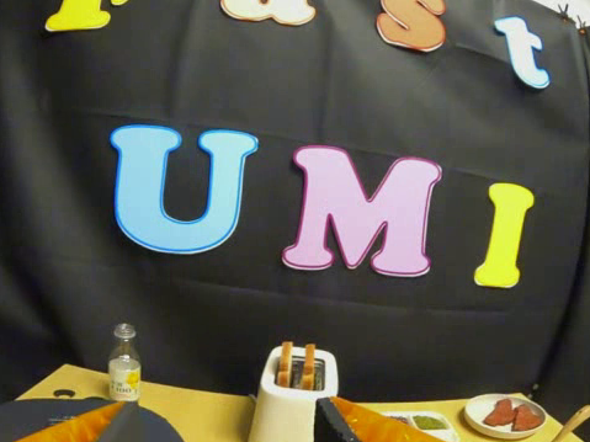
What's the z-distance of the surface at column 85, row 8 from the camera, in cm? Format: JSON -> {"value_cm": 79.6}
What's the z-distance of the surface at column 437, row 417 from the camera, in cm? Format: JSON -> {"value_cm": 70.7}
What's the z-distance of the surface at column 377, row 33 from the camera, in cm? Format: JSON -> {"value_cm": 87.1}
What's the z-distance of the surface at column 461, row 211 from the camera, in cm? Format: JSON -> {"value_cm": 88.5}
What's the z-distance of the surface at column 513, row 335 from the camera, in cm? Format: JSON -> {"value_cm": 88.5}
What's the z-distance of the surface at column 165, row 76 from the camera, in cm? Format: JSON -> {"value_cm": 83.0}
